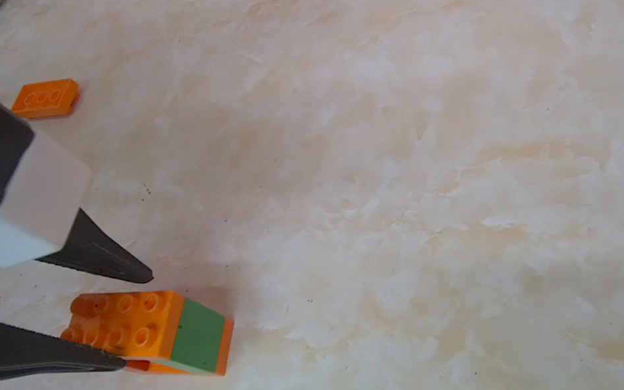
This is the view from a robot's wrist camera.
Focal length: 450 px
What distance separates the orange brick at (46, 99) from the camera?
roughly 468 millimetres
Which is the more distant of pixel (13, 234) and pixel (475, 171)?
pixel (475, 171)
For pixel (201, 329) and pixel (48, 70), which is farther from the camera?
pixel (48, 70)
